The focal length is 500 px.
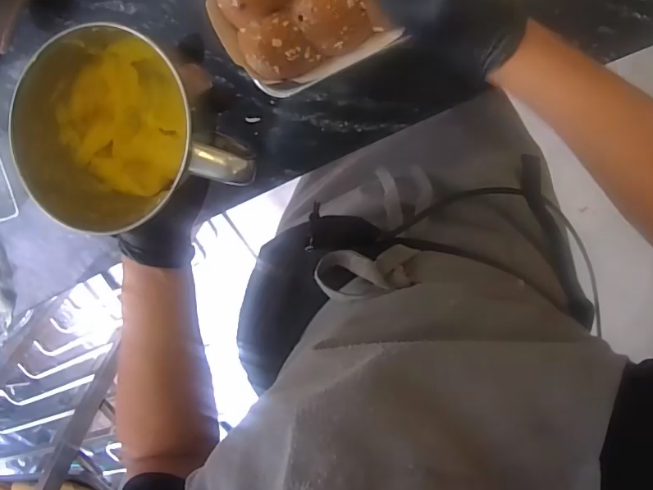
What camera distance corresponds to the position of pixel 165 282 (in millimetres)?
404

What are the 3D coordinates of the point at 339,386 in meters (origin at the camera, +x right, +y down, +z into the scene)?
(0.006, 0.072, 0.251)

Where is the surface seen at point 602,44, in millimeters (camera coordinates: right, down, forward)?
(279, -200, 425)

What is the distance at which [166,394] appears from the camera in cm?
41.7

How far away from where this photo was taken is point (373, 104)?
482 millimetres

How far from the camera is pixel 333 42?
404 millimetres

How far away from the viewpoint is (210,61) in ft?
1.55

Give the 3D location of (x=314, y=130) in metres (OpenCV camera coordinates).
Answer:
(-0.013, -0.116, 0.507)

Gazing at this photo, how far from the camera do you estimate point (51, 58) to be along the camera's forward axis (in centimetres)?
24.4

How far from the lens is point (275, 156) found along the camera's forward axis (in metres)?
0.53

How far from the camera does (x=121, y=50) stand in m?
0.32

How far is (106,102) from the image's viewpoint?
0.33 metres
